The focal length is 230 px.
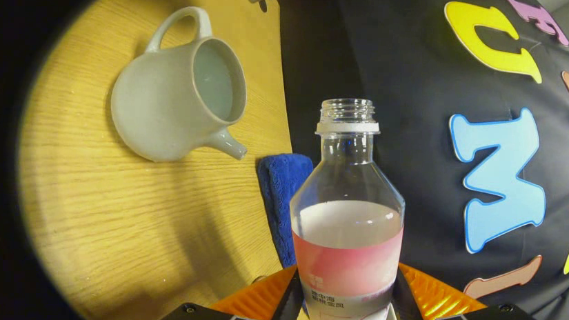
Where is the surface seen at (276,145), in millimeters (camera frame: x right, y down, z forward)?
(-15, -31, 407)

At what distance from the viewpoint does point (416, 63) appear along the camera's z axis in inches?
16.18

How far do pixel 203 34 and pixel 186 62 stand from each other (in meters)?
0.034

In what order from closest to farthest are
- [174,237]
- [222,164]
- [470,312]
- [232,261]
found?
[470,312] → [174,237] → [232,261] → [222,164]

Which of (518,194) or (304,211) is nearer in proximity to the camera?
(304,211)

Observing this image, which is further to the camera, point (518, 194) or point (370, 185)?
point (518, 194)

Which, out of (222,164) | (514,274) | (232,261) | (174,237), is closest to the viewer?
(174,237)

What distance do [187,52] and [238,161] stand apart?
0.597ft

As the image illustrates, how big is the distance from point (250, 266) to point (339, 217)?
0.584ft

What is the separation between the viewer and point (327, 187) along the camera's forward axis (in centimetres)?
9.2

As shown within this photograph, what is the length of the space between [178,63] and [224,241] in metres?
0.171

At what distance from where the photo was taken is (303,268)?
97mm

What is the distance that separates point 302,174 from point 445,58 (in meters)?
0.480

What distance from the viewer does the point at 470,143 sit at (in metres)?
0.363

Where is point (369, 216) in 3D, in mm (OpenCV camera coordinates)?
(33, 26, 81)

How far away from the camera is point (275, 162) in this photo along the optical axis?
0.967 ft

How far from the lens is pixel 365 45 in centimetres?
45.4

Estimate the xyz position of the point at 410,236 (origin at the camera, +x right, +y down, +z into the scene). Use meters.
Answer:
(0.270, 0.197, 0.399)

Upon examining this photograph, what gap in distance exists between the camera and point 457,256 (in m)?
0.354

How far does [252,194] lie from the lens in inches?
10.78

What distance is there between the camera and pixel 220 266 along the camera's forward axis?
17.0cm

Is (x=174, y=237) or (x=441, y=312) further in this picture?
(x=174, y=237)

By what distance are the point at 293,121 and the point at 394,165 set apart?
0.257 meters
